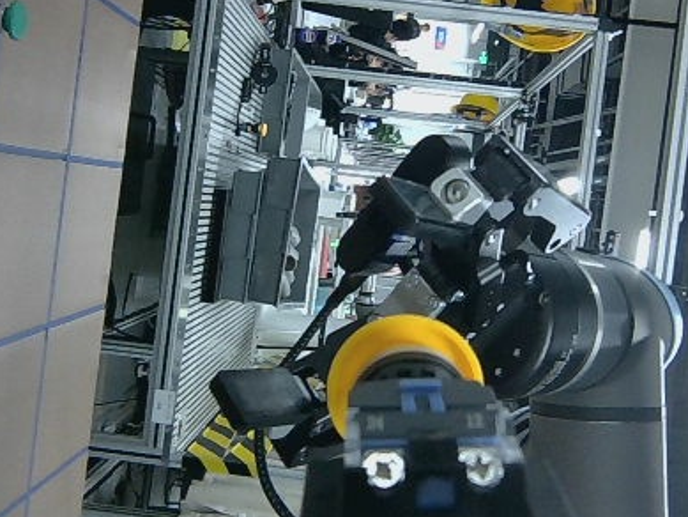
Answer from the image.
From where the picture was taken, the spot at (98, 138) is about 4.2 feet away.
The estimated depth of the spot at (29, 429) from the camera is 3.8 feet.
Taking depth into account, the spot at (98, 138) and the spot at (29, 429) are 1.4 feet apart.
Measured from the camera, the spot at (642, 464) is 1.4 feet away.
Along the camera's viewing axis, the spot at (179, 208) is 6.5 feet out.
